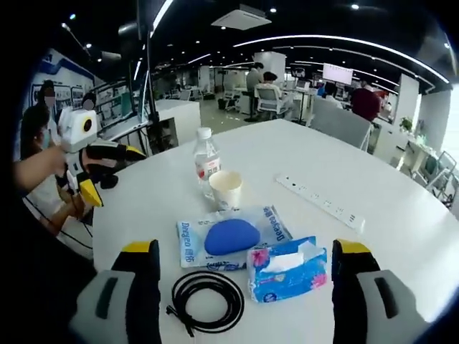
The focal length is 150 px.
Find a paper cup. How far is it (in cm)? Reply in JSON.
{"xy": [225, 183], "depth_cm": 33.8}
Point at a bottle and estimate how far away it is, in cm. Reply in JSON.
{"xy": [208, 163], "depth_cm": 33.3}
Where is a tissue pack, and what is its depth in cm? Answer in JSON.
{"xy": [285, 270], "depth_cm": 19.4}
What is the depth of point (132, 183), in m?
0.449
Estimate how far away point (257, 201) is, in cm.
39.0
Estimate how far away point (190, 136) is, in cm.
221.0
